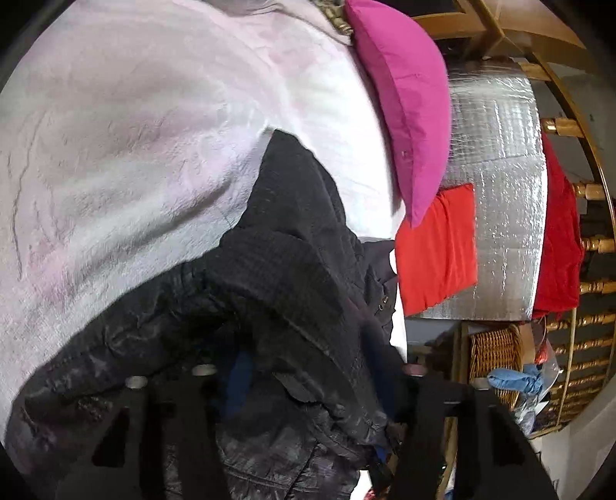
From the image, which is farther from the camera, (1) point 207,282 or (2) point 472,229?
(2) point 472,229

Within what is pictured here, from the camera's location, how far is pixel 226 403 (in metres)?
0.071

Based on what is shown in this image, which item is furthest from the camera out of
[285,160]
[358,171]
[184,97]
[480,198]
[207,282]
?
[480,198]

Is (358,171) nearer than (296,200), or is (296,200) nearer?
(296,200)

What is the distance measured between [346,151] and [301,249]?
24.4 centimetres

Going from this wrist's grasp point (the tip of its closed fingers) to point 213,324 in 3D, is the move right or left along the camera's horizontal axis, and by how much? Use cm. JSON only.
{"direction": "left", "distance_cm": 4.5}

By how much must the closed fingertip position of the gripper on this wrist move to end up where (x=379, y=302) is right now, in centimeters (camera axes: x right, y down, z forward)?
(11.1, 2.5, 22.6)

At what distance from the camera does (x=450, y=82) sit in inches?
18.51

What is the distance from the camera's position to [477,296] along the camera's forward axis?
793 millimetres

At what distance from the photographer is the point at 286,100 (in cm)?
26.3

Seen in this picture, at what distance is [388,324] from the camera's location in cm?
39.7

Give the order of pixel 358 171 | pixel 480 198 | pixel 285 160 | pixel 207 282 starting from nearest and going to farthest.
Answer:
pixel 207 282, pixel 285 160, pixel 358 171, pixel 480 198

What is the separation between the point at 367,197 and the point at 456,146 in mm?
531

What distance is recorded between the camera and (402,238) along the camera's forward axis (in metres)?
0.603

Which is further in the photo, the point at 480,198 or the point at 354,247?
the point at 480,198

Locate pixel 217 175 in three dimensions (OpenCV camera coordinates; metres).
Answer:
(-0.064, -0.063, 0.153)

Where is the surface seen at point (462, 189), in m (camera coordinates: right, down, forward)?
(0.499, -0.242, 0.624)

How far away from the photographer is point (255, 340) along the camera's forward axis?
0.336 ft

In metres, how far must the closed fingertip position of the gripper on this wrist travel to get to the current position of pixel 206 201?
0.102

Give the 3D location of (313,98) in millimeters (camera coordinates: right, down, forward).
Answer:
(7, -226, 269)

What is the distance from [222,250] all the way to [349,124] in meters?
0.281

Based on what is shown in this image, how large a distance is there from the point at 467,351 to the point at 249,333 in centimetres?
98.2

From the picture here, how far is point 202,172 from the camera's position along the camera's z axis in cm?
14.2

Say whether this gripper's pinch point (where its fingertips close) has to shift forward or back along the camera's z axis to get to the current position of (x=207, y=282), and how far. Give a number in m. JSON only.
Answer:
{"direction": "back", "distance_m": 0.029}

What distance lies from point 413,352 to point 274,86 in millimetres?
1243

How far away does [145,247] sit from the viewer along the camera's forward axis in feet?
0.352

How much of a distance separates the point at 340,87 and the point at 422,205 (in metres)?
0.216
